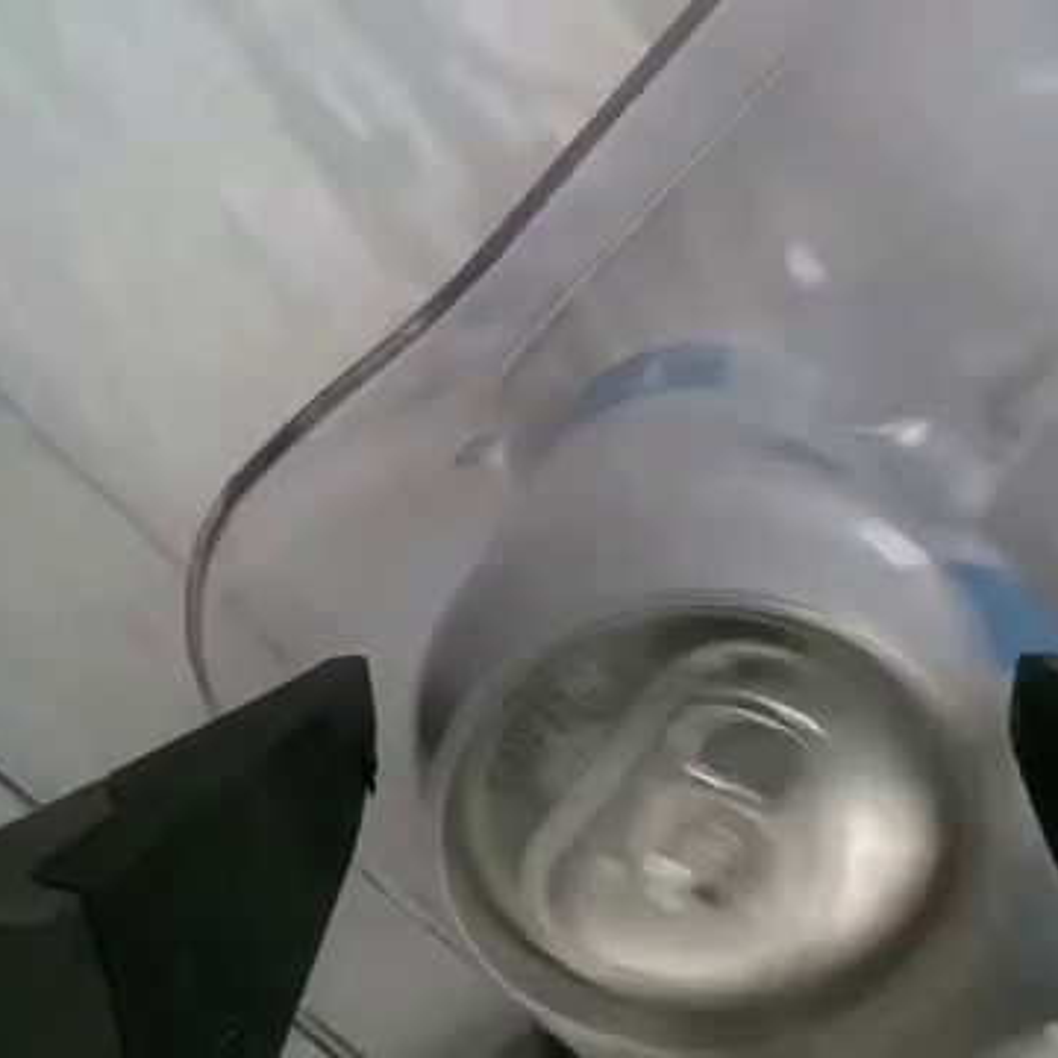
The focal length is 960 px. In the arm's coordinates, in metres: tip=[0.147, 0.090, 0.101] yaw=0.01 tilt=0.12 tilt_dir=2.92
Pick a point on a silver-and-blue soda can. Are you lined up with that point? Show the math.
Silver-and-blue soda can: pixel (700, 794)
Where the gripper would land: (707, 692)
Offset right in the image ≈ 0.000 m
Offset up in the image ≈ -0.013 m
Image right, in the arm's axes = (cos(yaw), sin(yaw)) = (cos(0.01), sin(0.01)) = (1.000, 0.010)
Image up, in the arm's axes = (-sin(yaw), cos(yaw)) = (-0.010, 1.000)
Move = offset right × image right + offset up × image up = 0.000 × (1.000, 0.010) + (-0.013) × (-0.010, 1.000) = (0.000, -0.013) m
Target = tip + move = (0.147, 0.090) + (0.000, -0.013) = (0.147, 0.077) m
Length of the move = √(0.000² + (-0.013)²) = 0.013 m
Lined up (within 0.02 m)? 0.013 < 0.02, so yes
